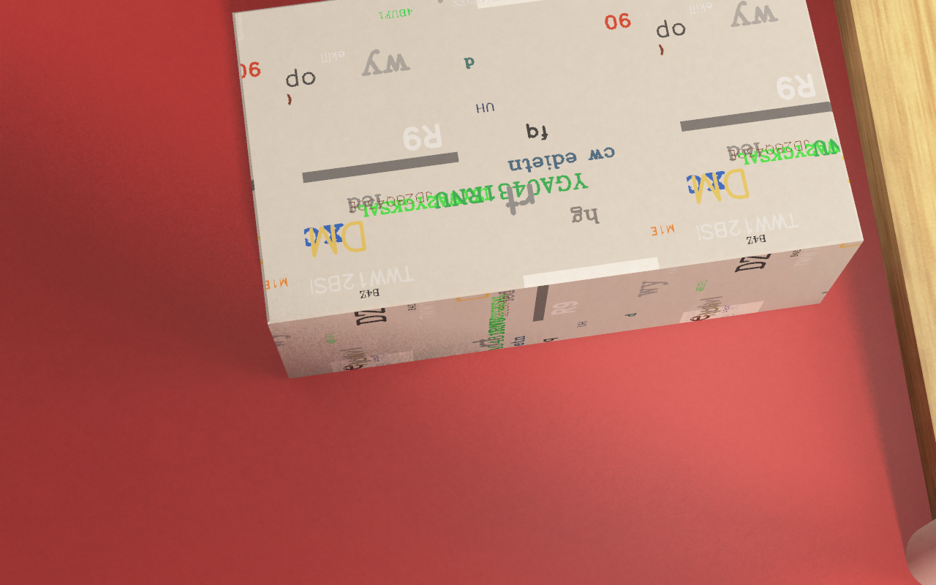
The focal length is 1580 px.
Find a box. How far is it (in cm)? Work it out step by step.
Location: (534, 171)
Edges: (253, 196), (834, 120)
Size in pixels = sqrt((834 - 253)^2 + (196 - 120)^2) = 586 px
True size: about 16.9 cm
Depth = focal length * true size / size in pixels = 1580 * 16.9 / 586 = 45.6 cm
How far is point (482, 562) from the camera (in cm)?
47.5
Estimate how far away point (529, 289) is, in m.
0.443
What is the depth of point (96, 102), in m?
0.522
